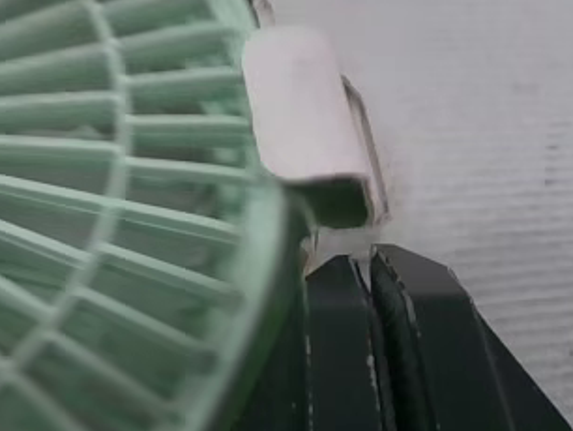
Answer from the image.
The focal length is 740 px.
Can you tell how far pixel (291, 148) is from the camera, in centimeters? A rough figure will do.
About 10 centimeters.

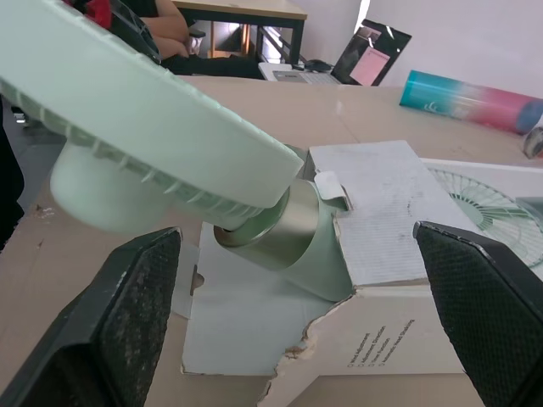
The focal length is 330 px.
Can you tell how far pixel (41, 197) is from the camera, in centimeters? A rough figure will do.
About 30 centimeters.

